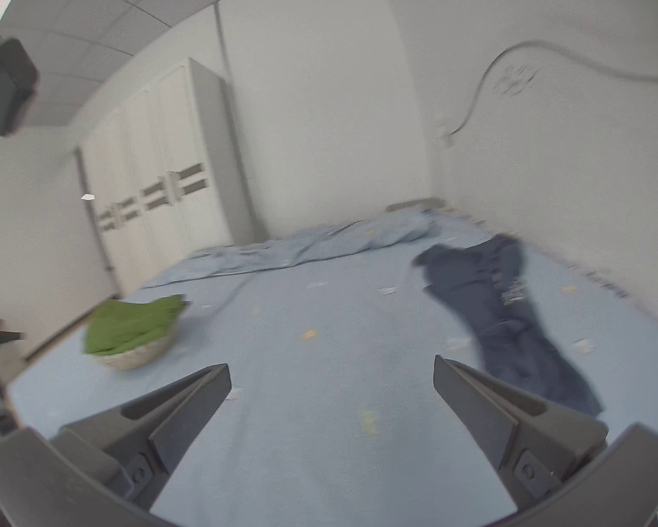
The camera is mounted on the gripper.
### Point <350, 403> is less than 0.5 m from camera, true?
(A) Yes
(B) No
(A)

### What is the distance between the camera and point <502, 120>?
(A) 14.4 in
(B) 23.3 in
(B)

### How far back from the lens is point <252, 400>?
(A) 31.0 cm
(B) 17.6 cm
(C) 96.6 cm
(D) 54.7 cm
(A)

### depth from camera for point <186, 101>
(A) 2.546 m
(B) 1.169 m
(B)

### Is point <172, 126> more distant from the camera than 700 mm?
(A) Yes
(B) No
(A)

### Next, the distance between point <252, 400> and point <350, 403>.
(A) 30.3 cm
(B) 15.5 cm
(B)

